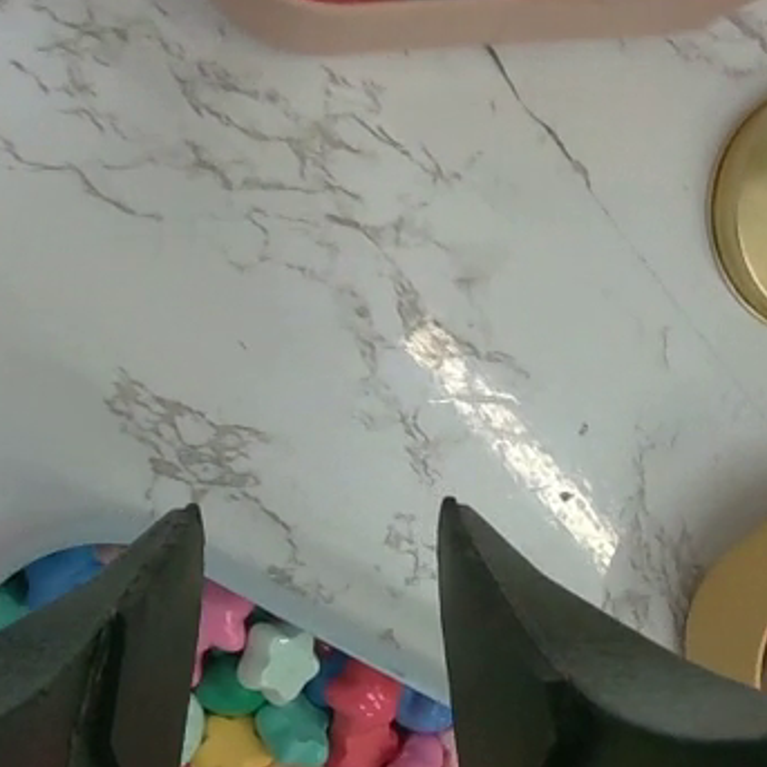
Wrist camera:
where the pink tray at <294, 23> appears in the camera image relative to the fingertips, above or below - above
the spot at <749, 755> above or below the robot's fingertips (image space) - below
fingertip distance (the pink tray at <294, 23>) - 0.146m
